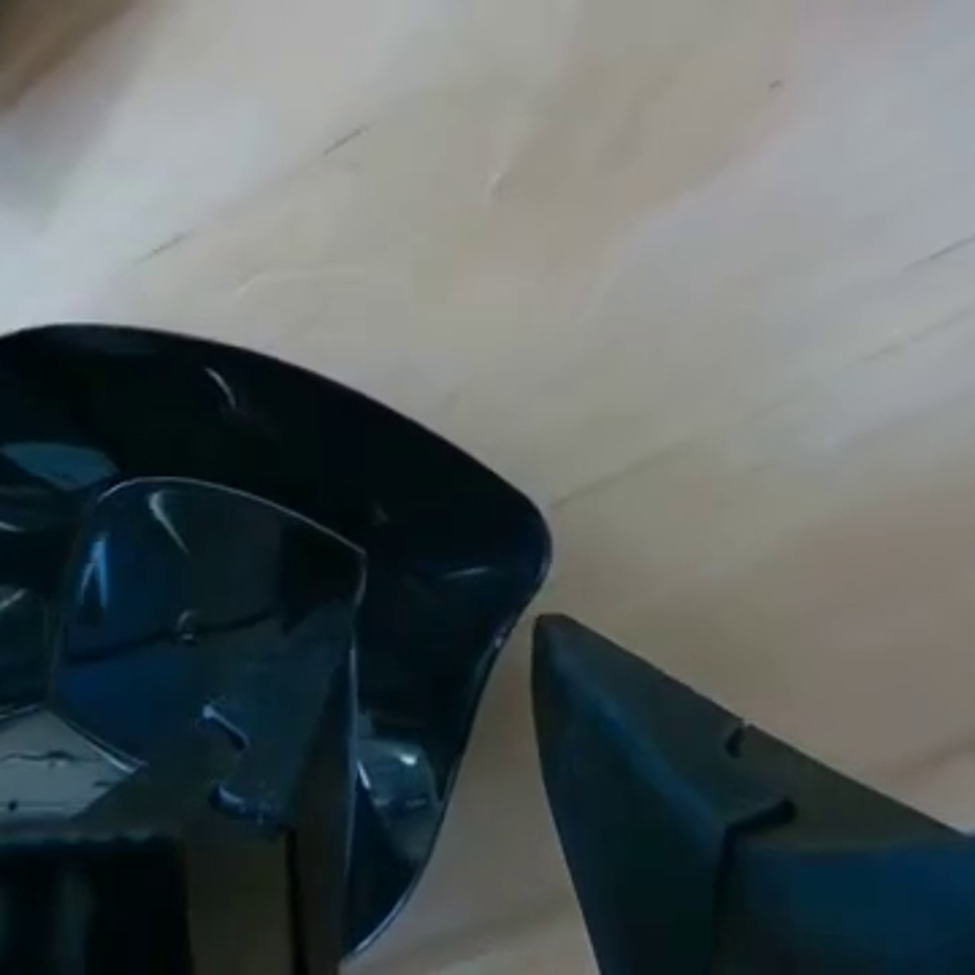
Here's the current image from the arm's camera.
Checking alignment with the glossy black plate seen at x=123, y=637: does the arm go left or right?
Relative to the end effector, the glossy black plate seen at x=123, y=637 falls on the left.

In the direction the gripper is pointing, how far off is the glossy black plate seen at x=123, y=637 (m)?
The approach-axis offset between the TCP and the glossy black plate seen at x=123, y=637 is 0.008m.

